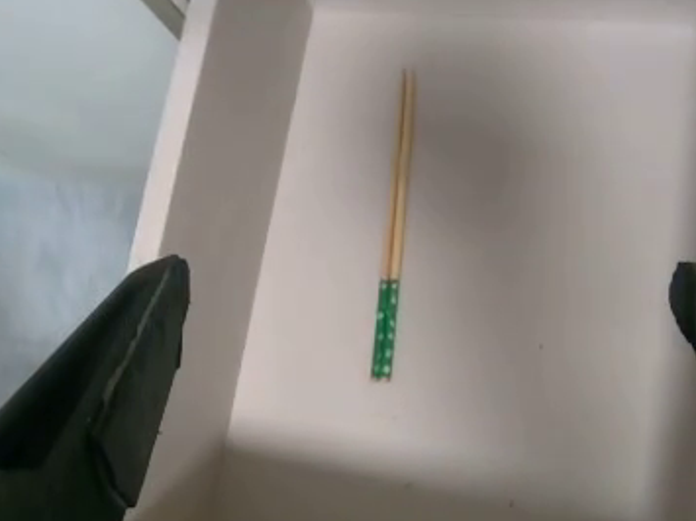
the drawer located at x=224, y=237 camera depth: 43.8 cm
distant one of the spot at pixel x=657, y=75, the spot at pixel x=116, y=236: the spot at pixel x=116, y=236
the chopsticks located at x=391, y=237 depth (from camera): 47.5 cm
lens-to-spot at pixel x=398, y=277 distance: 47.0 cm
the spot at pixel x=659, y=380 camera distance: 41.1 cm
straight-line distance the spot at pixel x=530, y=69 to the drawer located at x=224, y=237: 24.4 cm
